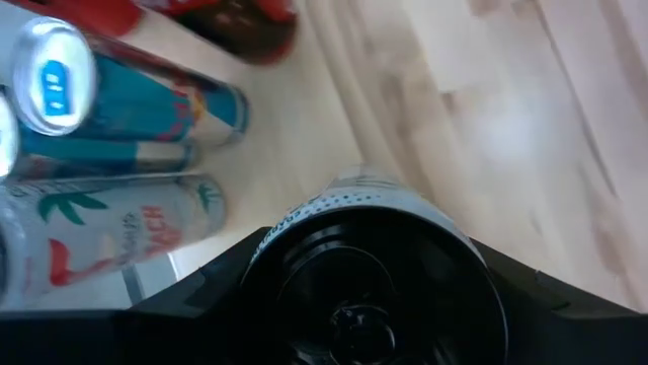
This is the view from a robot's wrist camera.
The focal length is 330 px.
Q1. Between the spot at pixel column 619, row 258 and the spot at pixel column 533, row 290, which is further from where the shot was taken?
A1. The spot at pixel column 619, row 258

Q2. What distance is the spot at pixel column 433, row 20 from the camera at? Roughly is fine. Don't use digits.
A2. Twenty-six centimetres

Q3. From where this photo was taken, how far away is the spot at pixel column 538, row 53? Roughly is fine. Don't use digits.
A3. Twenty-five centimetres

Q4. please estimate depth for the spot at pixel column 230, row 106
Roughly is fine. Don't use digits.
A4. Twenty-four centimetres

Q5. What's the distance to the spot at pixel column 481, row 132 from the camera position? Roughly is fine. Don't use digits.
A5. Twenty-six centimetres

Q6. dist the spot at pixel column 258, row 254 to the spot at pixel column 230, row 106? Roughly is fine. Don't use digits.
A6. Nineteen centimetres

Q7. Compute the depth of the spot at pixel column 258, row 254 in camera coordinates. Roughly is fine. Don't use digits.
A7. Seven centimetres

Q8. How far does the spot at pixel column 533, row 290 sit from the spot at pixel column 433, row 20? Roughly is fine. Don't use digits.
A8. Twenty-six centimetres

